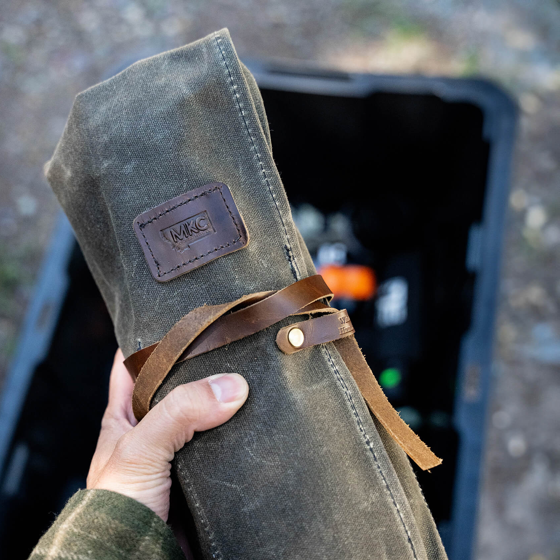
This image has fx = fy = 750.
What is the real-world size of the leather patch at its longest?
6.1cm

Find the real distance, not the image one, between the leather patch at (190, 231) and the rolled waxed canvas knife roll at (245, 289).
4.8cm

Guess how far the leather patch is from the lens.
44.9cm

